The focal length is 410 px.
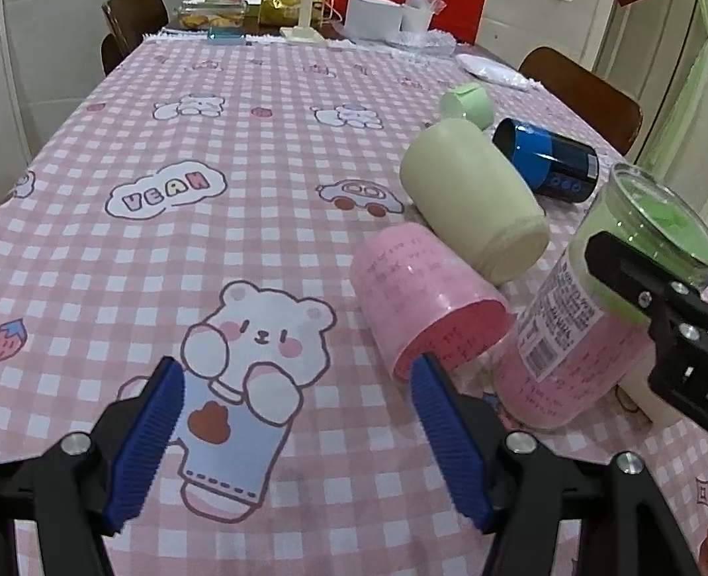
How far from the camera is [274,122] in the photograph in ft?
1.284

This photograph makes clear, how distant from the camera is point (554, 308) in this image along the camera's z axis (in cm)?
17.7

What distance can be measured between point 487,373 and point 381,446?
8.2cm

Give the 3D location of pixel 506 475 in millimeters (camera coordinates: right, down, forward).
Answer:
(33, 39, 75)

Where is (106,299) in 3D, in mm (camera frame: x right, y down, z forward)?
(-143, 9, 207)

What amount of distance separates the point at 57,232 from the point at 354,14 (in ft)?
2.550

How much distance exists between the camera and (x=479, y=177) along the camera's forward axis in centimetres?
25.5

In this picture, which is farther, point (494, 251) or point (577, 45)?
point (577, 45)

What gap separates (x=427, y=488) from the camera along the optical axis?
0.179 meters

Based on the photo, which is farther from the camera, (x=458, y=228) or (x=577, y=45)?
(x=577, y=45)

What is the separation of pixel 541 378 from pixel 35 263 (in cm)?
31.0

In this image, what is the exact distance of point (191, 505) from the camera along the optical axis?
0.489 feet

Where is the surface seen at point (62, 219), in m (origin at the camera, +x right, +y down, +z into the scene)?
(-0.211, -0.047, 0.239)

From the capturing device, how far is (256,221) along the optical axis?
28.1cm

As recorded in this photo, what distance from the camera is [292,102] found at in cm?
43.4

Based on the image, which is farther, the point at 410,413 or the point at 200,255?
the point at 200,255

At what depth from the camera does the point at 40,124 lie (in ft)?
3.455

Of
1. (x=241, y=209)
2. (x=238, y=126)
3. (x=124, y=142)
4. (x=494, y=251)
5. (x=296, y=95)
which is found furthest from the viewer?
(x=296, y=95)

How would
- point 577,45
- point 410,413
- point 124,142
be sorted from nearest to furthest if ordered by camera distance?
point 410,413
point 124,142
point 577,45

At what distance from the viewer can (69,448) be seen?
62 millimetres

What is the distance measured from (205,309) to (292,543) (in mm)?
135

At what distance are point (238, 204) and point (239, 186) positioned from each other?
2.5 centimetres

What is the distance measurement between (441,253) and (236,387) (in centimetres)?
12.4
